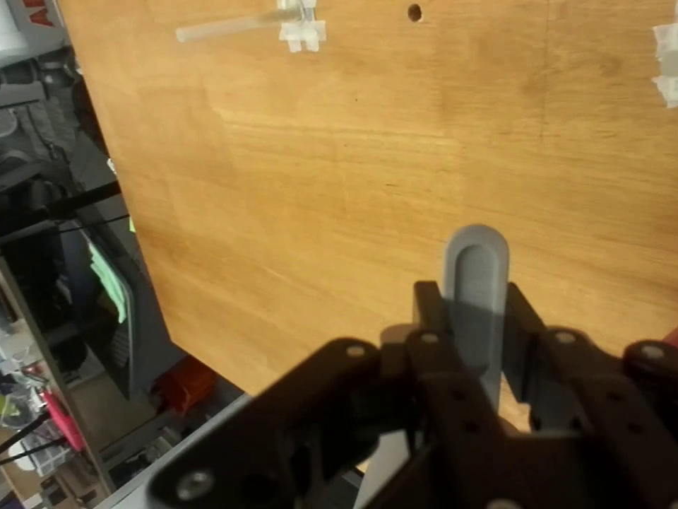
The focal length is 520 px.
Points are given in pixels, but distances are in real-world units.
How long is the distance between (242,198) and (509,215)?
0.291 meters

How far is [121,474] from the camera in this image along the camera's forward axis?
324.4 cm

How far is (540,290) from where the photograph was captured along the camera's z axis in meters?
0.310

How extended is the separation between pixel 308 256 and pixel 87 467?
273.0cm

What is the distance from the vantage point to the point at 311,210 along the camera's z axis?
0.444 m

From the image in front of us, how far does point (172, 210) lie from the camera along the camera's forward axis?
64.8 cm

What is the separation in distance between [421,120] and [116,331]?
2370mm

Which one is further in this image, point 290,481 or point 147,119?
point 147,119

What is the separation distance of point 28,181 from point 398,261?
249.6 cm

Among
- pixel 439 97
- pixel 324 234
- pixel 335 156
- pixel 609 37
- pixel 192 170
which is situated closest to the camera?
pixel 609 37

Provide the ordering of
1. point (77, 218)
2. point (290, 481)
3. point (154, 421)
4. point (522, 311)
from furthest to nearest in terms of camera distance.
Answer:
1. point (154, 421)
2. point (77, 218)
3. point (522, 311)
4. point (290, 481)

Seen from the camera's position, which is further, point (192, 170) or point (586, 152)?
point (192, 170)

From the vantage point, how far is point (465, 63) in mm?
285

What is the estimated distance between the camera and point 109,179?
173.5 centimetres

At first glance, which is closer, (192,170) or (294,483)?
(294,483)

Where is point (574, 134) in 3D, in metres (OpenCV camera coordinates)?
(0.120, -0.061, 0.257)

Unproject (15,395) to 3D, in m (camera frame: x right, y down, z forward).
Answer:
(-1.640, 0.719, 2.748)

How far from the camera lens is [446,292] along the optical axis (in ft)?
0.500

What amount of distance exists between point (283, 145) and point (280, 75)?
57 mm

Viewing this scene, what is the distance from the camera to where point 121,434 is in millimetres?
3234

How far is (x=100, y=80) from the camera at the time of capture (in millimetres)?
639

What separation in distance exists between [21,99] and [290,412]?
3607 mm

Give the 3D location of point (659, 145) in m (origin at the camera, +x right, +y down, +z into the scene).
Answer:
(0.148, -0.050, 0.231)
